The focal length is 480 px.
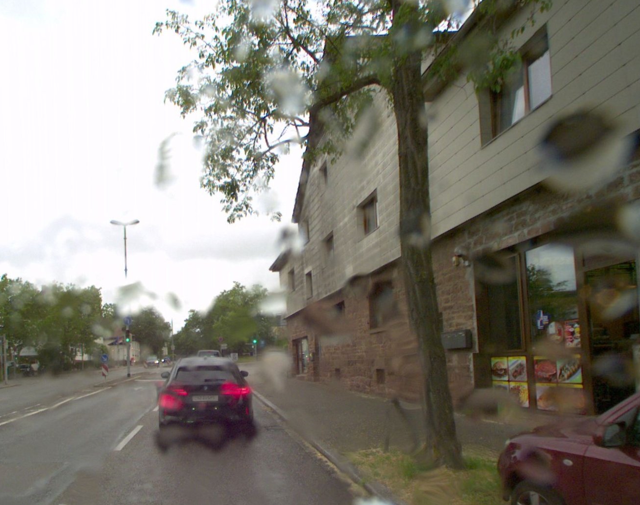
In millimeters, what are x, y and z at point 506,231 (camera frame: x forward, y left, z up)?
(9354, -3033, 257)

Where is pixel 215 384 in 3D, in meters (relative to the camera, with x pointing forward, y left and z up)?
(8.27, 1.87, -2.33)

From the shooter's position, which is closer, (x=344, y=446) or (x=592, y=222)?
(x=344, y=446)

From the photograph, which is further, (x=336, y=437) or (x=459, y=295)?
(x=459, y=295)

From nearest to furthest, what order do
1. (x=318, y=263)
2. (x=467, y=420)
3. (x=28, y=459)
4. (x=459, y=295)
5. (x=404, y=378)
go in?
(x=28, y=459) < (x=467, y=420) < (x=459, y=295) < (x=404, y=378) < (x=318, y=263)

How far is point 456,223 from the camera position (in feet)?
33.8

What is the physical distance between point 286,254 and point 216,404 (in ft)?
52.5

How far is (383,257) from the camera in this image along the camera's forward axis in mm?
13567

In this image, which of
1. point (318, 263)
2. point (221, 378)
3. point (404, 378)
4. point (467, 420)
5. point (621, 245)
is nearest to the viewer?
point (621, 245)

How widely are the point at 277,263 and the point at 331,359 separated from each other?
884 cm

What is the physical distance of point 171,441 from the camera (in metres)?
7.73

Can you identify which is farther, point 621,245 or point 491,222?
point 491,222

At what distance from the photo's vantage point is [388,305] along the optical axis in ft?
46.7

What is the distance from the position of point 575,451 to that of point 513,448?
52 centimetres

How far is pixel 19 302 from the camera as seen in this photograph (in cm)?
4968

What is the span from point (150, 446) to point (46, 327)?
4866 centimetres

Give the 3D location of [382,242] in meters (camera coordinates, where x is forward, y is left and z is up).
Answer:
(13.63, -1.52, 0.19)

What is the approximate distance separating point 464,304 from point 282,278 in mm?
16853

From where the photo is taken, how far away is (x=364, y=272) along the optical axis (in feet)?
48.9

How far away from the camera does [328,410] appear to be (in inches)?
444

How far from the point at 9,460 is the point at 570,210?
29.3ft

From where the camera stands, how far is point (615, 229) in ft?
24.8

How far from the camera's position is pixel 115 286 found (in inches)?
1151
